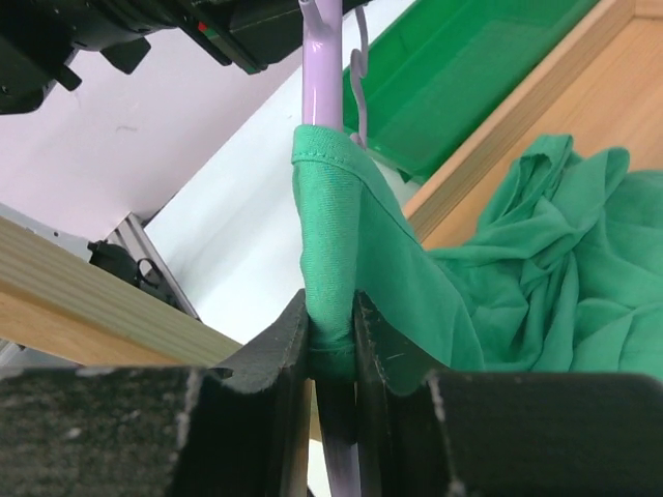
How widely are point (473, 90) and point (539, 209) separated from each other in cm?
26.2

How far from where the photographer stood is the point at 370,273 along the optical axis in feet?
0.501

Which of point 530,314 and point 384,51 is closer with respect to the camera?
point 530,314

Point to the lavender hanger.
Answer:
[315,72]

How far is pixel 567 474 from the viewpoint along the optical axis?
0.097 feet

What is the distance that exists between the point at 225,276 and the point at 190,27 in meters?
0.448

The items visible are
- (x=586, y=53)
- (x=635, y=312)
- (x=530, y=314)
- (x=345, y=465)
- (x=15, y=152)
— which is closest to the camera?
(x=345, y=465)

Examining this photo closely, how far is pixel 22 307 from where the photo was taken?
0.117m

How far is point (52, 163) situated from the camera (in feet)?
2.266

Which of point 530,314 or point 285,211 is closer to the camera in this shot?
point 530,314

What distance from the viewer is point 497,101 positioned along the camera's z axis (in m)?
0.428

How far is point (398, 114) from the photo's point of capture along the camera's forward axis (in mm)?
578

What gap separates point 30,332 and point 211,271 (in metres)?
0.481

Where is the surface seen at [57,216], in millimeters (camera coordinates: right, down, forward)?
(-510, -62, 734)

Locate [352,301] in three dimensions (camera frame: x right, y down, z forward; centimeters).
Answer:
(0.5, 1.6, 12.4)

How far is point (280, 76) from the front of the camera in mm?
864

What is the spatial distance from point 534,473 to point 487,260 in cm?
33.6

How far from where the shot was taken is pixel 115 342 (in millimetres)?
140
